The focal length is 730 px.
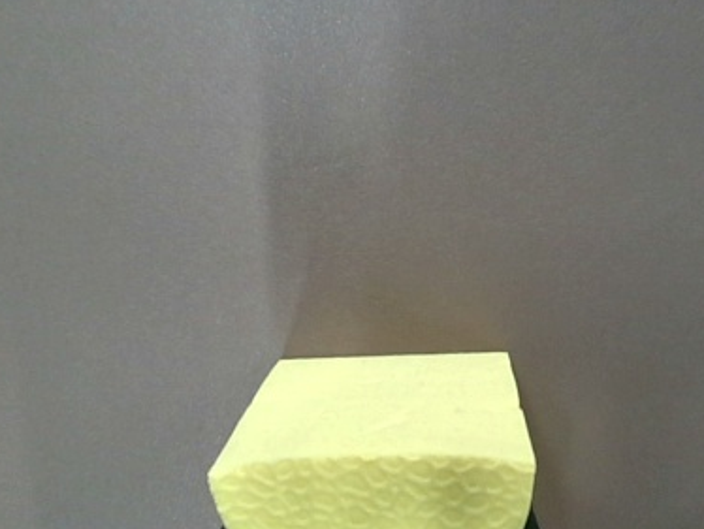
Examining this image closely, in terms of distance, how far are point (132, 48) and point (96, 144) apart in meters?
0.026

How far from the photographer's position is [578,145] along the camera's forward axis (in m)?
0.176

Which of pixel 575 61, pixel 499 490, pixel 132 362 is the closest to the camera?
pixel 499 490

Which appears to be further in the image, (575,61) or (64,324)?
(64,324)

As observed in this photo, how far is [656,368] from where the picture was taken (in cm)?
18.2

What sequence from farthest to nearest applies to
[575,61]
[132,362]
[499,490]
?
[132,362], [575,61], [499,490]

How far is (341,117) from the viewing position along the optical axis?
0.184 meters

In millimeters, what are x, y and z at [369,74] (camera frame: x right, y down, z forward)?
(5, -47, 181)

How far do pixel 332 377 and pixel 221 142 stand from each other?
0.067 m

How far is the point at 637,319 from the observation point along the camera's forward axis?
0.181m

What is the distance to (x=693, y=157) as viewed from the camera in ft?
0.566

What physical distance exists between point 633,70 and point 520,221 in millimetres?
46

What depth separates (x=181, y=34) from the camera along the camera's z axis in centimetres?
18.6

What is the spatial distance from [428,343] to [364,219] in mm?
36

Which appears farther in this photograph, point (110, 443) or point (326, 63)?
point (110, 443)

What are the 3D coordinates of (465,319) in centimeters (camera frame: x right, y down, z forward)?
(3.0, 1.4, 18.8)

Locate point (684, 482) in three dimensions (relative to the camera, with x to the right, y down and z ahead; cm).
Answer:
(8.9, 5.9, 18.6)

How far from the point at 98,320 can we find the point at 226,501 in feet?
0.287

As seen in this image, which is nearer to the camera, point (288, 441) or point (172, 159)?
point (288, 441)

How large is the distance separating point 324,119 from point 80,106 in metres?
0.063

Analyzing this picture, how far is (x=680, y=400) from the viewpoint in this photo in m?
0.183

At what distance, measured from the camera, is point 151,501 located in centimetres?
20.6

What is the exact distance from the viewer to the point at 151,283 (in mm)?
197
